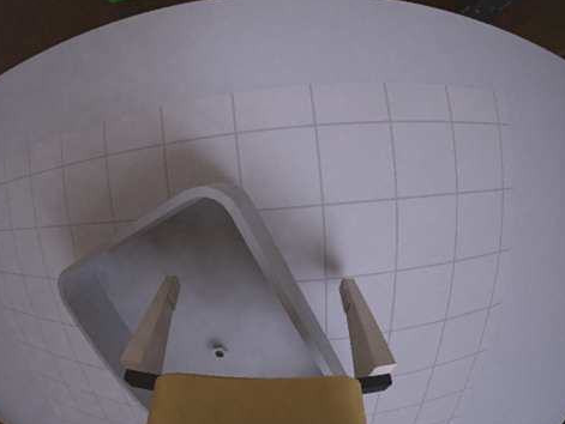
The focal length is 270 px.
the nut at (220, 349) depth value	16.1 centimetres
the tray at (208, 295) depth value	16.1 centimetres
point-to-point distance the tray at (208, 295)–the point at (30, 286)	19.0 centimetres
